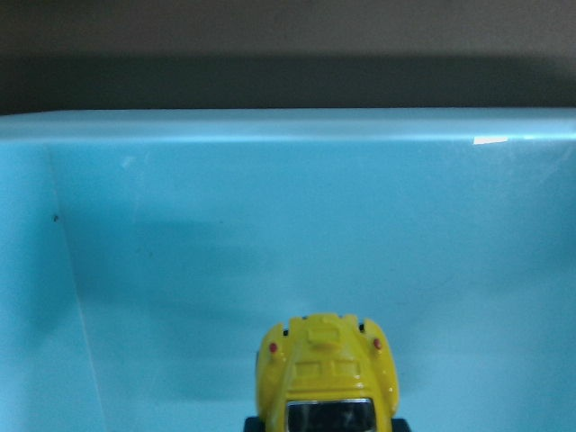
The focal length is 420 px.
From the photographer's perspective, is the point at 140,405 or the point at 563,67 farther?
the point at 140,405

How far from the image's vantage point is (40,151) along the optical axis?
18.7 centimetres

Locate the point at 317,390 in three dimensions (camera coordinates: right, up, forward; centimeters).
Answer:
(0.8, -5.0, 12.0)

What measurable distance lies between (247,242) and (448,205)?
9.9cm

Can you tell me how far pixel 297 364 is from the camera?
124 millimetres

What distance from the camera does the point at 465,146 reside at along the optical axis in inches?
7.51

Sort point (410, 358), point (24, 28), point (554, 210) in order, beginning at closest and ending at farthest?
point (24, 28)
point (554, 210)
point (410, 358)

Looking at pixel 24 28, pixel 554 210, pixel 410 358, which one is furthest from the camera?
pixel 410 358

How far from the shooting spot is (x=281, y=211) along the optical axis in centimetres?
20.0

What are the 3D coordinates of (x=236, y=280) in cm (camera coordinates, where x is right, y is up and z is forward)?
(-2.7, -3.3, 21.2)

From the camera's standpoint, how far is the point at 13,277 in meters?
0.17

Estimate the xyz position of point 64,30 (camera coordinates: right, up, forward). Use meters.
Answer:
(-0.093, 0.077, 0.172)

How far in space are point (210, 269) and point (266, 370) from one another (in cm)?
9.0

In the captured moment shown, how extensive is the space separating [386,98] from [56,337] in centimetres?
19.2

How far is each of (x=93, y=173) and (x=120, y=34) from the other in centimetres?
6.3

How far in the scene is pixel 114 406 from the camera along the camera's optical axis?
238mm

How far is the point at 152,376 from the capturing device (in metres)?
0.23

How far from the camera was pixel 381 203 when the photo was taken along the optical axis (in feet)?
0.66

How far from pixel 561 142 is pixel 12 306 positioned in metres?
0.25

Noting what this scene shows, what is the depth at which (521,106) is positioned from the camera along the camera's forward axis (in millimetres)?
186

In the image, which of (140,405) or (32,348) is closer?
(32,348)

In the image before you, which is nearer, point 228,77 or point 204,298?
point 228,77

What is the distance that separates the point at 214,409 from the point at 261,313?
69mm
